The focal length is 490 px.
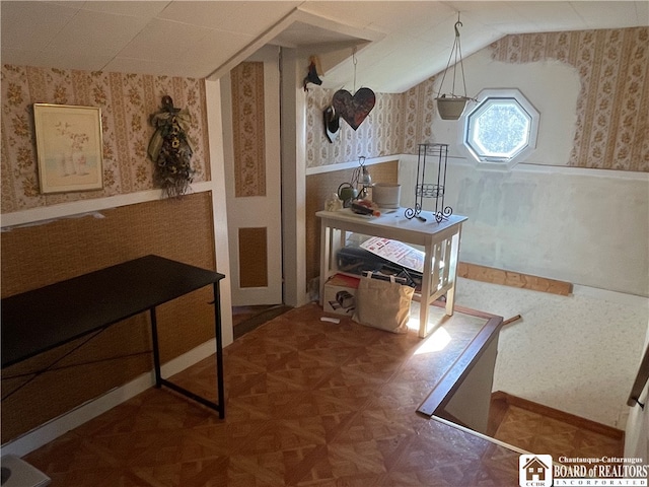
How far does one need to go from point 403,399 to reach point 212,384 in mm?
1033

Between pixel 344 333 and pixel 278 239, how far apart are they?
33.7 inches

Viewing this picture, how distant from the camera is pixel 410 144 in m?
4.61

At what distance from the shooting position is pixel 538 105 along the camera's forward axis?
3893 mm

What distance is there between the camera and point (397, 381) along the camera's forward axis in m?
2.71

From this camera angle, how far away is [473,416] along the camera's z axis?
3.07 meters

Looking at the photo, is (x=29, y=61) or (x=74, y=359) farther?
(x=74, y=359)

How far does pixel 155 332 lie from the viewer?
8.41 ft

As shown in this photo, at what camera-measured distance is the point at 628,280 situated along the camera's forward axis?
12.2 ft

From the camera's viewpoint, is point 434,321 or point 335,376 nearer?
point 335,376

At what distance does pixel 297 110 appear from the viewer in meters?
3.32

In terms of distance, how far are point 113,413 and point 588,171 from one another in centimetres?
364

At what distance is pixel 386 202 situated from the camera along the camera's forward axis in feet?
11.5

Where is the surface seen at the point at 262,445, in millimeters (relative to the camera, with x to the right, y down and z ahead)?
(-280, 907, 2201)

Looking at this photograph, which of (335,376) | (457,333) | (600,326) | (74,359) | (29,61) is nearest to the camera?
(29,61)

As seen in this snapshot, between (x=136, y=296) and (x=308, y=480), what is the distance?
1.02m

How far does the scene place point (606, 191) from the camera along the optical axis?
12.2ft

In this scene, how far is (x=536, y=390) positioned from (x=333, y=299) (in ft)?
6.77

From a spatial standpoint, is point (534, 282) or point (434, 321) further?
point (534, 282)

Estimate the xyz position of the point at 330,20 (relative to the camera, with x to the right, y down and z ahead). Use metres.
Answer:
(0.03, -1.14, 2.51)

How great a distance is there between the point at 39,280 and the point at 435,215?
2338 millimetres

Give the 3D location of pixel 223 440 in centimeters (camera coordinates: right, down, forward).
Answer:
(-46, 89, 222)

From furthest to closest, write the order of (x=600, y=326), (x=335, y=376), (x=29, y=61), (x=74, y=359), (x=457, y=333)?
1. (x=600, y=326)
2. (x=457, y=333)
3. (x=335, y=376)
4. (x=74, y=359)
5. (x=29, y=61)
